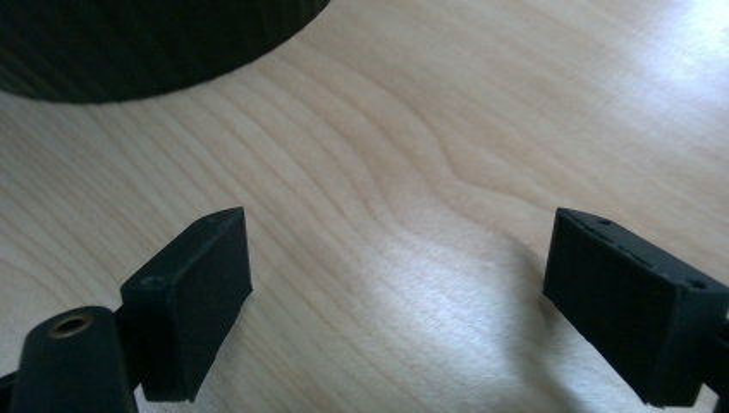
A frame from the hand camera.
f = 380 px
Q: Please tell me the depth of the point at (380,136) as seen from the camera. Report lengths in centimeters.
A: 12.8 cm
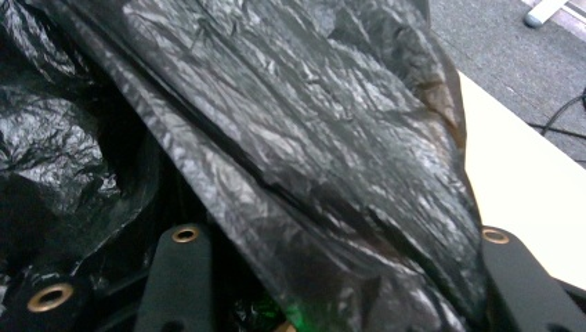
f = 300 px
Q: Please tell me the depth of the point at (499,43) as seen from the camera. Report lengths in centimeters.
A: 120.3 cm
